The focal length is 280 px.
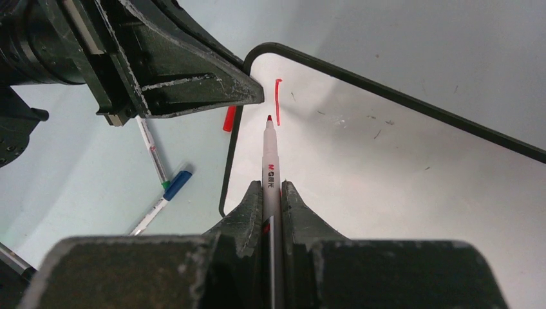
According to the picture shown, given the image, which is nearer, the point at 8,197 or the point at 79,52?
the point at 79,52

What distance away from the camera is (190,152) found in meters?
0.35

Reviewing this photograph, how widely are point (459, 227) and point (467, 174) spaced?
0.149 feet

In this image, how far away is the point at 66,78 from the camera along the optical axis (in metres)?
0.18

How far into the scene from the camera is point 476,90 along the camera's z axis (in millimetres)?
340

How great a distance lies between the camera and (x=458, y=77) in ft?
1.13

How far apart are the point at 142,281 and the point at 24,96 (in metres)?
0.48

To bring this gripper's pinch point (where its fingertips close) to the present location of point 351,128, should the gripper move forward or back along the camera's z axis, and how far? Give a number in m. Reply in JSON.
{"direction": "forward", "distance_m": 0.031}

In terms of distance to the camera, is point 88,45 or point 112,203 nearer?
point 88,45

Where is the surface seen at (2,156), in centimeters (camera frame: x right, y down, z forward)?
(-21.2, 0.1, 21.4)

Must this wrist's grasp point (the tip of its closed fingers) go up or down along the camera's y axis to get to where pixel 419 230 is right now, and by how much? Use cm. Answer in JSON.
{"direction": "down", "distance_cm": 3.8}

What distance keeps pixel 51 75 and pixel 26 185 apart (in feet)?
0.86

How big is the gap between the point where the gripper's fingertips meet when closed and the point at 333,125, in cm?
6.4

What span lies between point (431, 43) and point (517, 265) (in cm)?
27.4

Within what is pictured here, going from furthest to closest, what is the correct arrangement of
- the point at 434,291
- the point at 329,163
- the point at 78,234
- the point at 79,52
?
the point at 78,234 > the point at 329,163 > the point at 79,52 > the point at 434,291

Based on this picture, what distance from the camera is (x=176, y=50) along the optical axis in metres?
0.17

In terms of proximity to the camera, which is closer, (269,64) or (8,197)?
(269,64)

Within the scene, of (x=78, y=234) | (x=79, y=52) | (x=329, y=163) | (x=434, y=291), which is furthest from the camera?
(x=78, y=234)

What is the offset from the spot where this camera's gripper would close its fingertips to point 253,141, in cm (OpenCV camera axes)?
(-1.7, -2.8, 7.2)

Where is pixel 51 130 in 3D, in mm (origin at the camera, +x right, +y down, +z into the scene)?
(-298, -34, 364)

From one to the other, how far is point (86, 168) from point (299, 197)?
345 mm

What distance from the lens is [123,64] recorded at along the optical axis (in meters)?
0.17

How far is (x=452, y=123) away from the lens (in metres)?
0.16

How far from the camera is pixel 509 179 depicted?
16.4cm

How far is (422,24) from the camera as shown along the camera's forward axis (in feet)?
1.17

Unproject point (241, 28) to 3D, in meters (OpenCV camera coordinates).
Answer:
(-0.046, -0.172, 0.370)

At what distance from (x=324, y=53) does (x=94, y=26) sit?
272 mm
